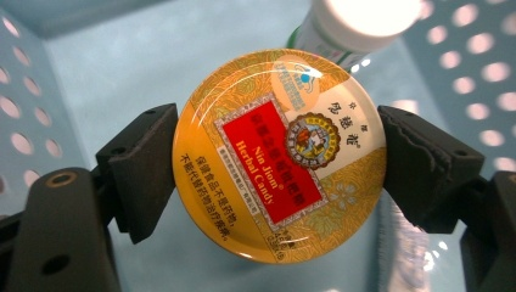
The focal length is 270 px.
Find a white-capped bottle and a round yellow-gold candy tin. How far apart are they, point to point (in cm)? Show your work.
White-capped bottle: pixel (358, 20), depth ≈ 9.5 cm
Round yellow-gold candy tin: pixel (280, 153), depth ≈ 7.8 cm
Difference across the image ≈ 5.7 cm
Depth difference = 9.5 - 7.8 = 1.7 cm
Straight-line distance = √(difference across the image² + depth difference²) = √(5.7² + 1.7²) = 5.9 cm
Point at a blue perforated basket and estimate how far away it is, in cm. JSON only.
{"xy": [38, 122], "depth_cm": 11.0}
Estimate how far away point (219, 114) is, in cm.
7.8
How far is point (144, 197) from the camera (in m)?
0.071
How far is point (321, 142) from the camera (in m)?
0.079
